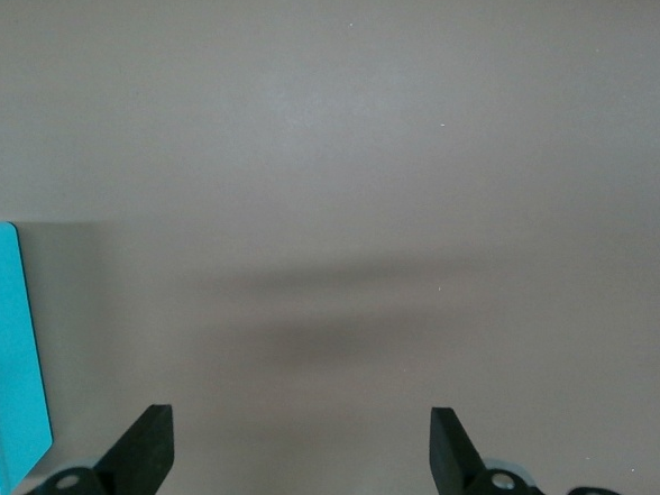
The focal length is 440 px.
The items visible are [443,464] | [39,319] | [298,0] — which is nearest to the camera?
[443,464]

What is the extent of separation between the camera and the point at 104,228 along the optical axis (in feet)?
1.737

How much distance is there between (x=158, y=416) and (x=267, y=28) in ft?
1.519

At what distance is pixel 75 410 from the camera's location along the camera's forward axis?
57.1 centimetres

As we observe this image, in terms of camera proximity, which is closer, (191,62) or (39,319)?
(191,62)

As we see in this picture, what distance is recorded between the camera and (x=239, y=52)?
49.4 centimetres

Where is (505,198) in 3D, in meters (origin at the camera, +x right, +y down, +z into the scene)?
(0.211, -0.059, 0.520)

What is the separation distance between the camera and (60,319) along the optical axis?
0.550 m

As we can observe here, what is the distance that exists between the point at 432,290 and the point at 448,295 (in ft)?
0.070

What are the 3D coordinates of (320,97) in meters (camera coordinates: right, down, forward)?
(-0.011, -0.173, 0.502)

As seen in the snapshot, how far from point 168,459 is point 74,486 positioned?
49 mm

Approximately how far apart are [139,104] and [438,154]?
1.159ft

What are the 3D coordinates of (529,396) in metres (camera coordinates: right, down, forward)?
(0.261, 0.195, 0.564)

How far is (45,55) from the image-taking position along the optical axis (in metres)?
0.496

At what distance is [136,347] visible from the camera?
555 millimetres

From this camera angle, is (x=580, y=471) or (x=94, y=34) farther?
(x=580, y=471)

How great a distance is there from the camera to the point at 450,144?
20.09 inches

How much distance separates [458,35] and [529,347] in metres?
0.389

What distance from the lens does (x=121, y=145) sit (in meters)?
0.513

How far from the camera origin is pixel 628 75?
1.627 feet

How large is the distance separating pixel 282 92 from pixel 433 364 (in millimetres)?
383

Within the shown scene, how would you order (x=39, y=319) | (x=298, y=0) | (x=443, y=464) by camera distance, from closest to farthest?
1. (x=443, y=464)
2. (x=298, y=0)
3. (x=39, y=319)

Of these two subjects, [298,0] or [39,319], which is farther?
[39,319]
